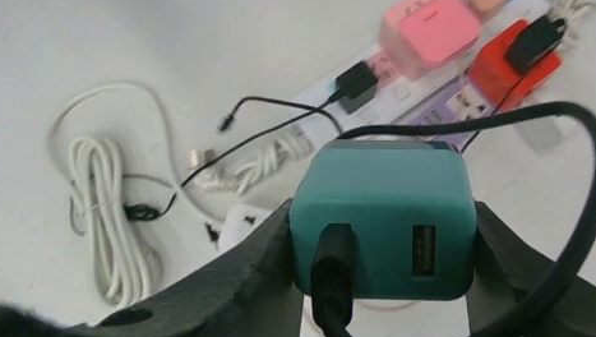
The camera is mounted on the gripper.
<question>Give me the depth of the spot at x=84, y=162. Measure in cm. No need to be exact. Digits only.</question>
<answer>55</answer>
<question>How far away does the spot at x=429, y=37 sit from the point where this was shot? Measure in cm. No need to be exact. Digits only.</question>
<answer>47</answer>
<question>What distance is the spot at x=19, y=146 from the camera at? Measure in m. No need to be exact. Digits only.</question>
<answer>0.59</answer>
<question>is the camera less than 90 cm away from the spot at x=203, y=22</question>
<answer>Yes.</answer>
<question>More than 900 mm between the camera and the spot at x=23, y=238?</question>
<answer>No.</answer>
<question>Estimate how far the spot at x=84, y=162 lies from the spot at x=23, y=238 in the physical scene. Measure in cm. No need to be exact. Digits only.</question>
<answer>9</answer>
